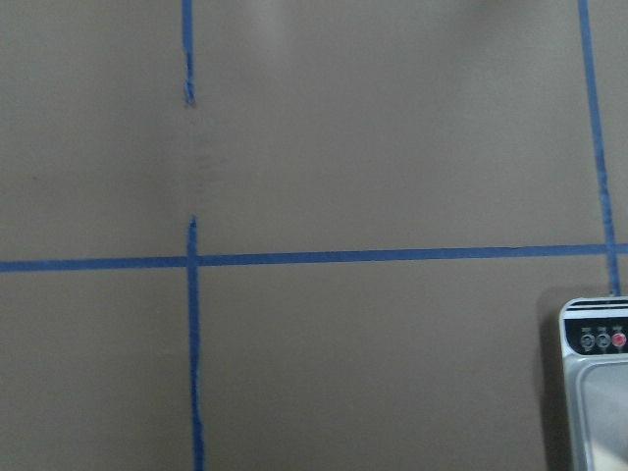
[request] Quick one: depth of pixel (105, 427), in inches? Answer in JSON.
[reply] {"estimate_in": 16.0}
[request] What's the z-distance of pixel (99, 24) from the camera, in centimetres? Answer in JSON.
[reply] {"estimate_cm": 43.7}
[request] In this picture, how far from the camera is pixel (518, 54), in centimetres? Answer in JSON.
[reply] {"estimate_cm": 45.2}
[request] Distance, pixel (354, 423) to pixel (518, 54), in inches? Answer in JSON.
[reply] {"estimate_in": 15.4}
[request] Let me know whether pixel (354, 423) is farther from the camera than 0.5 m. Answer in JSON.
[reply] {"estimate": false}
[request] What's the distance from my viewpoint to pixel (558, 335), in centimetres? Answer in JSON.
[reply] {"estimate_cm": 41.4}
